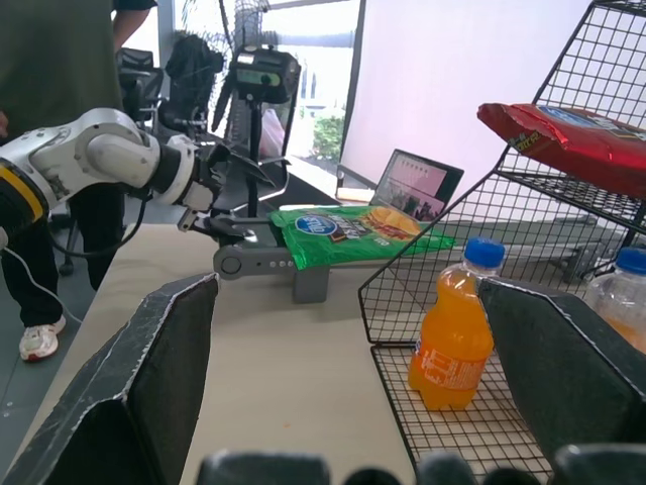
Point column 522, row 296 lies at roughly 8.4 cm from the camera.
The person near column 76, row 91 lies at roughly 93.1 cm from the camera.
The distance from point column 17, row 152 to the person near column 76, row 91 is 71.2 cm.
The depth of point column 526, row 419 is 8.1 cm.
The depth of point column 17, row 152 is 34.7 cm.
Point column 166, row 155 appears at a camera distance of 40.3 cm.
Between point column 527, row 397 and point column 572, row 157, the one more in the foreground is point column 527, row 397.
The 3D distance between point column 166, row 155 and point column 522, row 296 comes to 38.7 cm.
